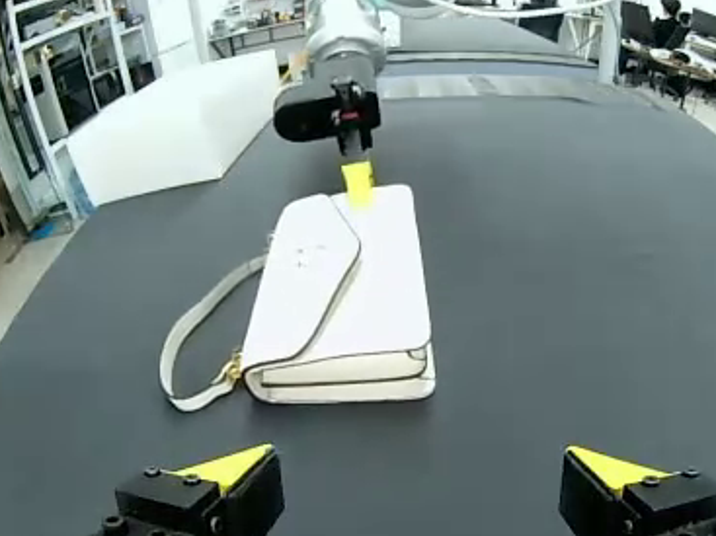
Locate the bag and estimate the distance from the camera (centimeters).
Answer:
(344,287), 30.7 centimeters

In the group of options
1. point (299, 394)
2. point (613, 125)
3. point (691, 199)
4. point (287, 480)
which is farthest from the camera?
point (613, 125)

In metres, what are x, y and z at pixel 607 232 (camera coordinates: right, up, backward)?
(0.283, 0.047, -0.411)

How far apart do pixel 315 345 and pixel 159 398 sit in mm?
171

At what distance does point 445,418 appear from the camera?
0.896ft

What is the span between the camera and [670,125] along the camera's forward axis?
2.252ft

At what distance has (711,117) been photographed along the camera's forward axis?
2.66m

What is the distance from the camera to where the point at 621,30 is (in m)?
1.58

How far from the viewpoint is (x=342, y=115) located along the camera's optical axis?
1.330 ft

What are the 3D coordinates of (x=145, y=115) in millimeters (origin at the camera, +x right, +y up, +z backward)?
(-352, 253, -580)

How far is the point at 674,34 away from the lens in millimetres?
2740

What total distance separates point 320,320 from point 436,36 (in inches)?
70.38

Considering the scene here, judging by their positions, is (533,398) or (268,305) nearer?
(533,398)

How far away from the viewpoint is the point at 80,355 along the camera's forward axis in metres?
0.38

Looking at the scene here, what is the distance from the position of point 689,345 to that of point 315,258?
0.34 meters

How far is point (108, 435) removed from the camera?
0.977 feet

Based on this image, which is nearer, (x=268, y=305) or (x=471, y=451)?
(x=471, y=451)

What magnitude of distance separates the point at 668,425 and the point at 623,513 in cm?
24.7
